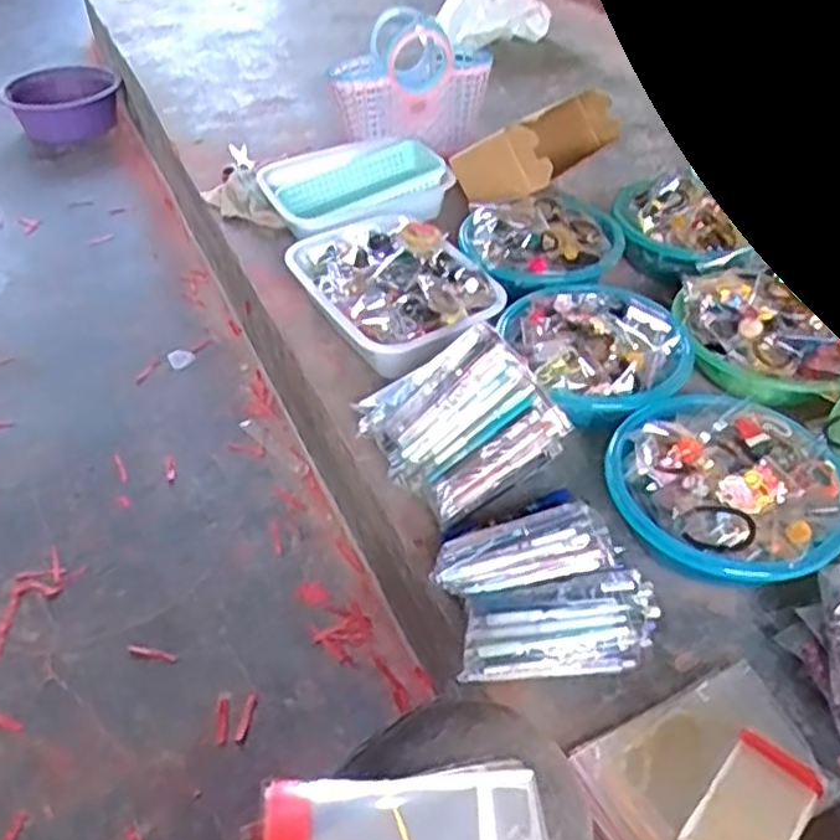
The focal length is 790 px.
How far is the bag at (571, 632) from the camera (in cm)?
69.0
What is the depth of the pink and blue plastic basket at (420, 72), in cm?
131.2
